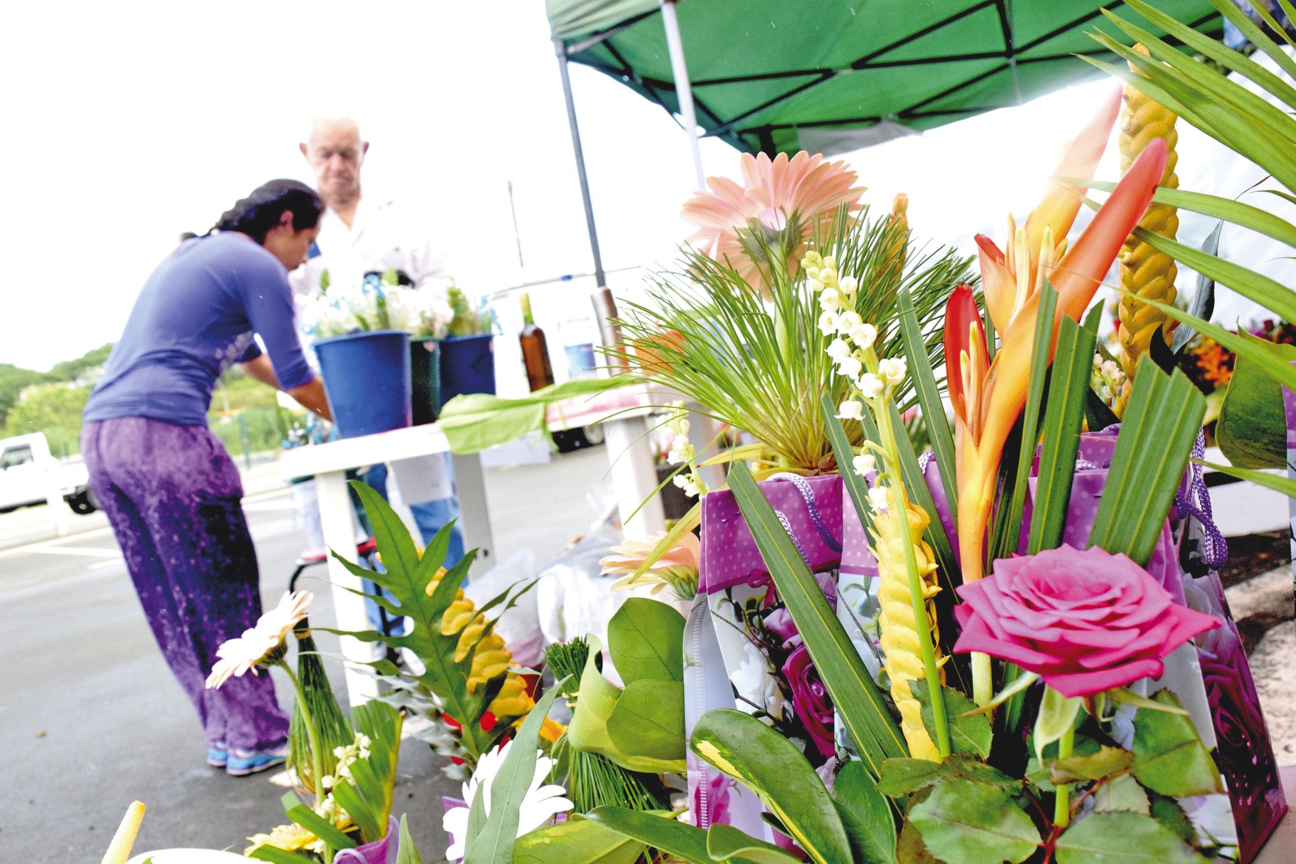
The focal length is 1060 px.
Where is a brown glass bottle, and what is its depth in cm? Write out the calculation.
Pixel: (534, 350)
Opposite edges: (524, 294), (542, 386)
Size in the image = sqrt((542 - 524)^2 + (386 - 294)^2) = 94 px
Real size: about 29.1 cm
Depth = focal length * real size / size in the image = 1060 * 29.1 / 94 = 328.1 cm
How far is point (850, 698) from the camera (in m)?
1.031
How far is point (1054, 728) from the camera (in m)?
0.904
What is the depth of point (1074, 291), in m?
0.969
